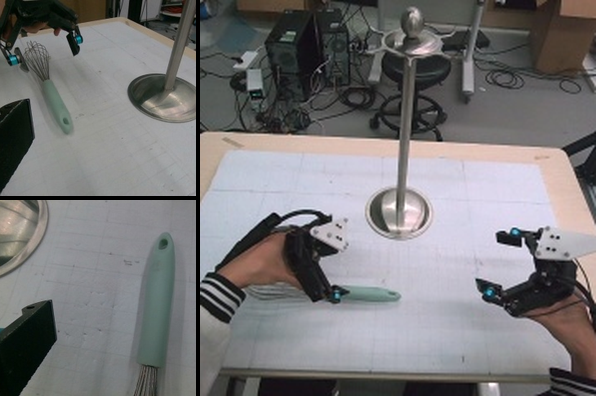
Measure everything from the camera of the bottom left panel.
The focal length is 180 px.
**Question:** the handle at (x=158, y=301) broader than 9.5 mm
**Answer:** Yep

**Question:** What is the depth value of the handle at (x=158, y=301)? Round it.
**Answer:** Approx. 15 cm

